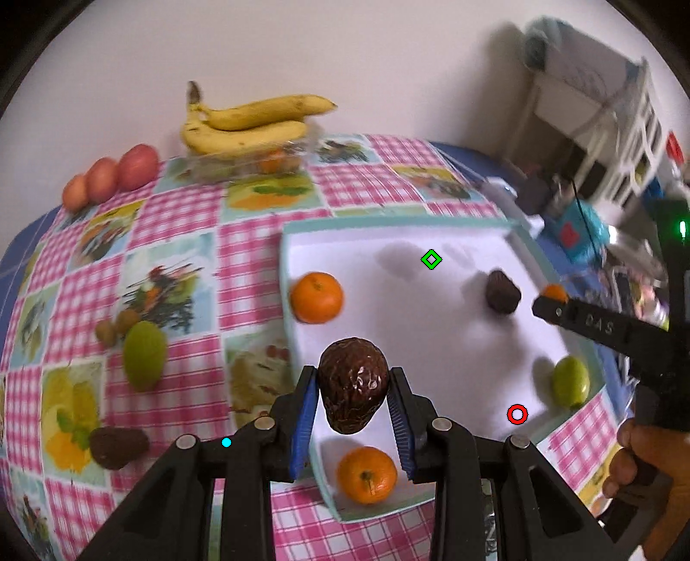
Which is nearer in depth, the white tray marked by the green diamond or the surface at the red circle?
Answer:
surface at the red circle
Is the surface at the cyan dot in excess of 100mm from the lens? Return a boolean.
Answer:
false
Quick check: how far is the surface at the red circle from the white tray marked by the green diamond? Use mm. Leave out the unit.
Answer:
171
